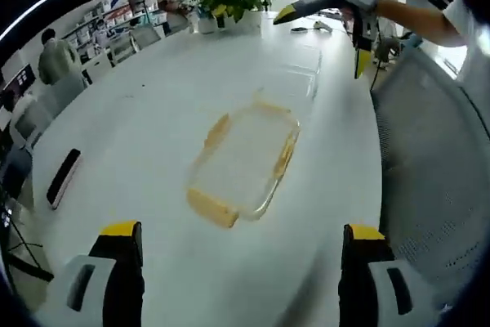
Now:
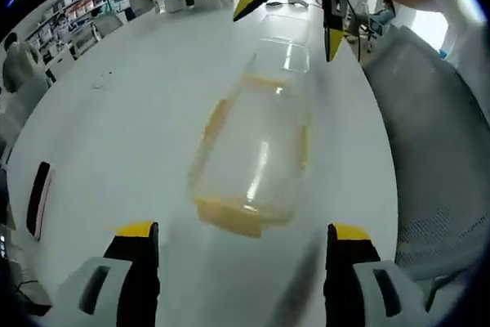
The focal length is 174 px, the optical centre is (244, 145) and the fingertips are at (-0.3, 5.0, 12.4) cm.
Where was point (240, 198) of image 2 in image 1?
[224, 196]
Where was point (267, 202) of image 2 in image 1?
[244, 202]
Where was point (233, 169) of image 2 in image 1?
[224, 174]
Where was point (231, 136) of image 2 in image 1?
[228, 148]
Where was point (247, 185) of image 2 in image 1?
[232, 187]
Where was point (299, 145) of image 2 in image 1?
[283, 159]
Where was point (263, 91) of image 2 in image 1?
[263, 114]
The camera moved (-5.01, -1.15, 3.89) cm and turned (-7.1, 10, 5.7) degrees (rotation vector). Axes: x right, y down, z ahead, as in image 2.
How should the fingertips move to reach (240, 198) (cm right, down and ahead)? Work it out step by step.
Match in image 1: (224, 196)
Lens distortion: small
Without the rotation = (224, 196) rotated by (7.1, -10, -5.7) degrees = (198, 178)
Parallax in x = 198 - 240 = -42 px
Pixels from centre = 198 - 244 = -46 px
Depth = (focal length * move right - pixels from centre * move ahead) / parallax = (174 * (-5.01) - (-46) * 3.89) / (-42) = (-871.74 - (-178.94)) / (-42) = -692.8 / (-42) = 16.5 cm
Right of the camera ~ -0.4 cm
Down from the camera ~ 5.2 cm
From the fingertips = (right, down, depth) - fingertips = (-0.4, 5.2, 16.5) - (-0.3, 5.0, 12.4) = (-0.1, 0.2, 4.1) cm
Would closing now pinch that exact spot? no
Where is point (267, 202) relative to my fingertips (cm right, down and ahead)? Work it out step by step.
Match in image 1: (244, 202)
Lens distortion: small
Without the rotation = (244, 202) rotated by (7.1, -10, -5.7) degrees = (218, 181)
Parallax in x = 218 - 267 = -49 px
Pixels from centre = 218 - 244 = -26 px
Depth = (focal length * move right - pixels from centre * move ahead) / parallax = (174 * (-5.01) - (-26) * 3.89) / (-49) = (-871.74 - (-101.14)) / (-49) = -770.6 / (-49) = 15.7 cm
Right of the camera ~ 2.1 cm
Down from the camera ~ 5.4 cm
From the fingertips = (right, down, depth) - fingertips = (2.1, 5.4, 15.7) - (-0.3, 5.0, 12.4) = (2.4, 0.4, 3.3) cm
Would closing now pinch that exact spot? no
